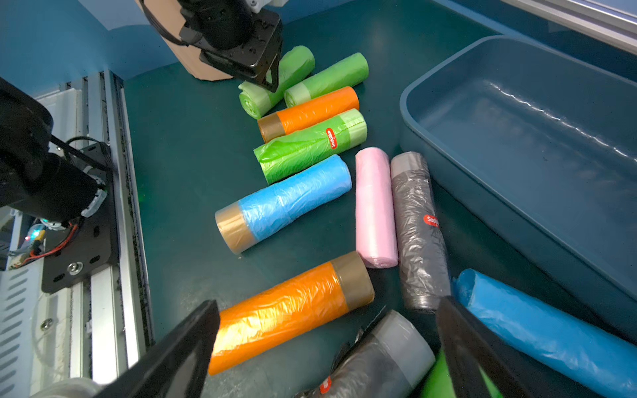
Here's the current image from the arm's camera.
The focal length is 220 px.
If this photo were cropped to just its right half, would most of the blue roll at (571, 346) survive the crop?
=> yes
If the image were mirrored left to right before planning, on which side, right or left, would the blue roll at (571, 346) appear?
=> left
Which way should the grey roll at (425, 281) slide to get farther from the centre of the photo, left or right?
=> right
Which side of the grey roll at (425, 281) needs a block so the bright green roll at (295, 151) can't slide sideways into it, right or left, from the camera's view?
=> left
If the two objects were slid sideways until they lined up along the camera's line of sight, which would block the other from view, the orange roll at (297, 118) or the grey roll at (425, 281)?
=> the grey roll
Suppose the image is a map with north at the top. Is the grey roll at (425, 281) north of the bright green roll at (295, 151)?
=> no
